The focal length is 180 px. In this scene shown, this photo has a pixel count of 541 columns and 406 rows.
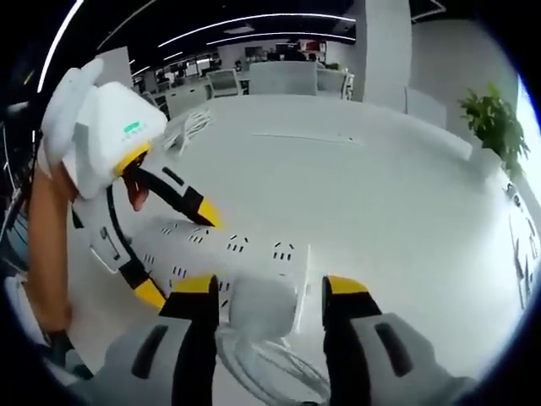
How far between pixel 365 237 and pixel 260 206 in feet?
0.47

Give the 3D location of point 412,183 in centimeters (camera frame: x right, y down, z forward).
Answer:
(27.6, -4.0, 26.6)

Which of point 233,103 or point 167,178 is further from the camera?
point 233,103

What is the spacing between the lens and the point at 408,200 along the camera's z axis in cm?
23.3

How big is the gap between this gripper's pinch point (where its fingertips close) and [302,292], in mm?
32

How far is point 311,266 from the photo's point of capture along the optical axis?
17.6cm

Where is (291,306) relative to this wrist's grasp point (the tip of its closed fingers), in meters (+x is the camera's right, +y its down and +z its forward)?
(0.006, 0.029, 0.001)

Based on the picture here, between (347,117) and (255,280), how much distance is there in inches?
23.66

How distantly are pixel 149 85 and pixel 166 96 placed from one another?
2.52m

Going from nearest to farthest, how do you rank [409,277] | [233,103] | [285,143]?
[409,277], [285,143], [233,103]

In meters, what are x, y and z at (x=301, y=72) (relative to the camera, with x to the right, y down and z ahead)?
(0.205, -0.871, 0.938)

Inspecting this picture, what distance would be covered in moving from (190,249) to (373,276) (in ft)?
0.65

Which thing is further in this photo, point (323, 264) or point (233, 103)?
point (233, 103)

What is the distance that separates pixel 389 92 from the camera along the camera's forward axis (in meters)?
1.88

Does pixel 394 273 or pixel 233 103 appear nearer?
pixel 394 273

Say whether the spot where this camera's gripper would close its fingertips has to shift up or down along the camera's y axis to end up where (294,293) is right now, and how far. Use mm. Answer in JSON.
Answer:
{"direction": "down", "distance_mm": 21}

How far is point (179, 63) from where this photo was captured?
3198mm

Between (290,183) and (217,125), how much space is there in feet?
1.21

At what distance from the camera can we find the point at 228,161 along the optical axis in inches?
13.26

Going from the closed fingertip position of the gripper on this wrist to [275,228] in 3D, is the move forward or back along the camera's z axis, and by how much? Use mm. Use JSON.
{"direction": "forward", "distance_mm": 87}

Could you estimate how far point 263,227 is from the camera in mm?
218

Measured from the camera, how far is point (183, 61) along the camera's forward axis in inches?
125.23

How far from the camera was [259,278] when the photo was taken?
150mm

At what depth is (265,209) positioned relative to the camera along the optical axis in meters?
0.24

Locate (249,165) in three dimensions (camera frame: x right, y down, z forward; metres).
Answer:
(-0.038, -0.070, 0.320)

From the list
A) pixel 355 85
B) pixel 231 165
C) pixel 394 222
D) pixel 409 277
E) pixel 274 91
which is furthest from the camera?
pixel 355 85

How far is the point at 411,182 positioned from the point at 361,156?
0.12 metres
